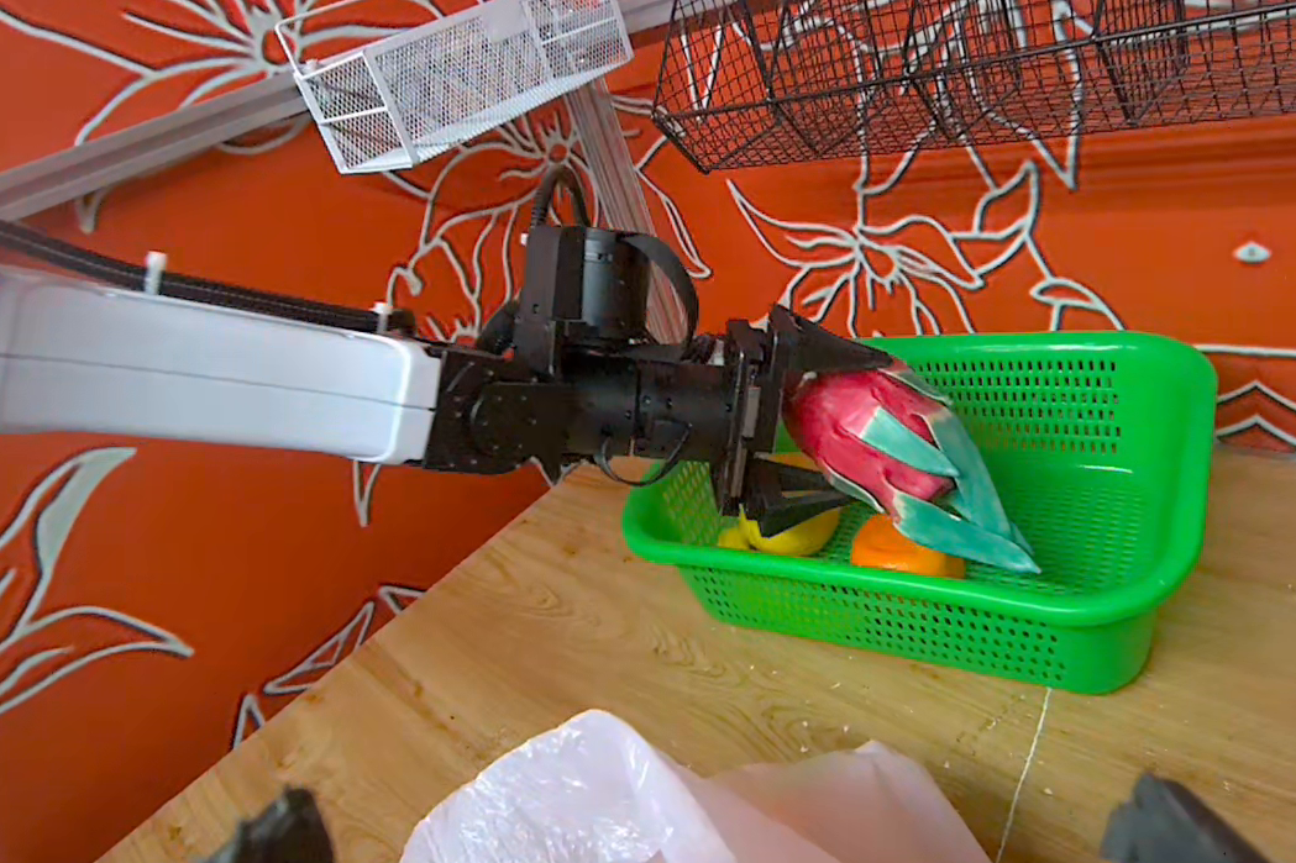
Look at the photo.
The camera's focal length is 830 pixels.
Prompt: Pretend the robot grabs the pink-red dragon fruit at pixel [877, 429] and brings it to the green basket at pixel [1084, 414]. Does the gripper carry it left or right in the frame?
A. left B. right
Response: B

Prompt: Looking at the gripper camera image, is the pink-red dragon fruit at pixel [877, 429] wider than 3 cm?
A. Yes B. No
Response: A

